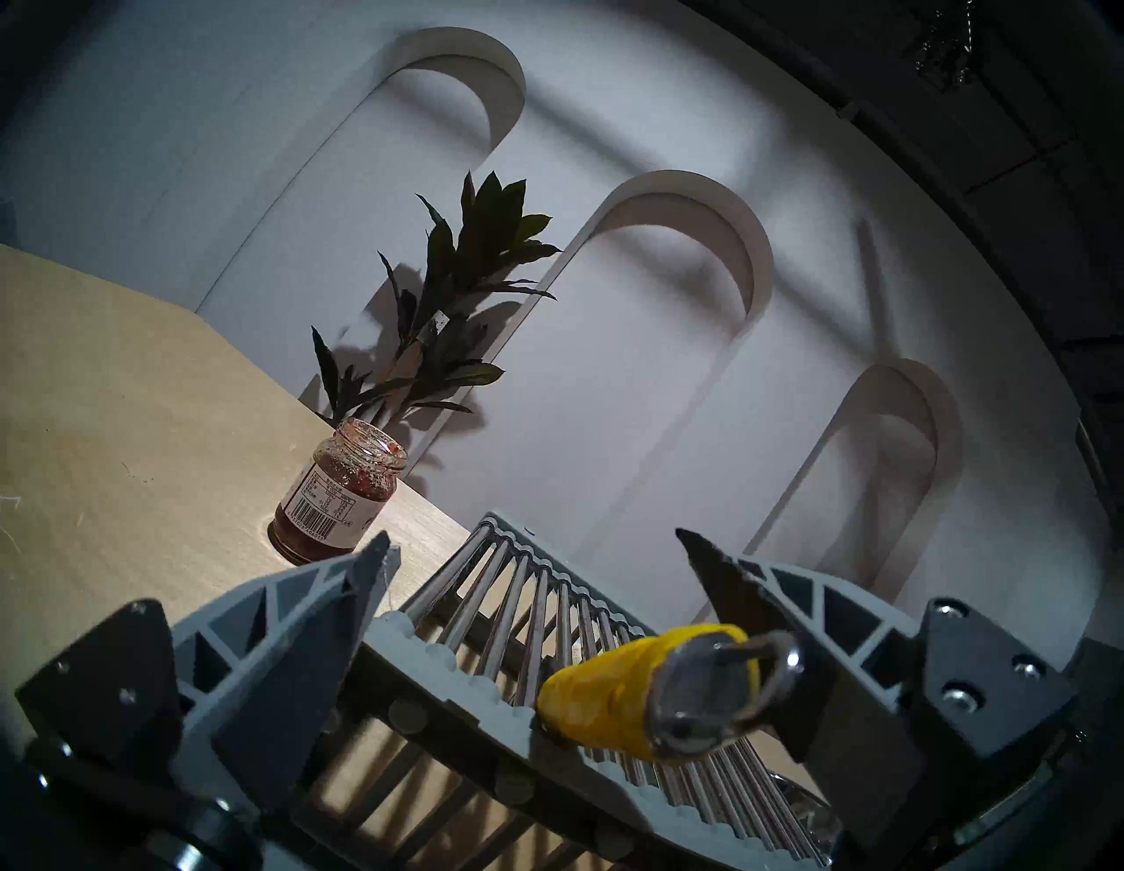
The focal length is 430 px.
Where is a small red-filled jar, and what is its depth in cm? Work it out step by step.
Pixel: (341, 491)
Opposite edges: (301, 471), (372, 521)
Apparent span = sqrt((372 - 301)^2 + (521 - 471)^2) = 87 px
Real span: about 5.4 cm
Depth = focal length * real span / apparent span = 430 * 5.4 / 87 = 26.7 cm
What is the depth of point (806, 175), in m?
1.699
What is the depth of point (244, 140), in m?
1.599
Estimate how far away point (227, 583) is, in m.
0.198
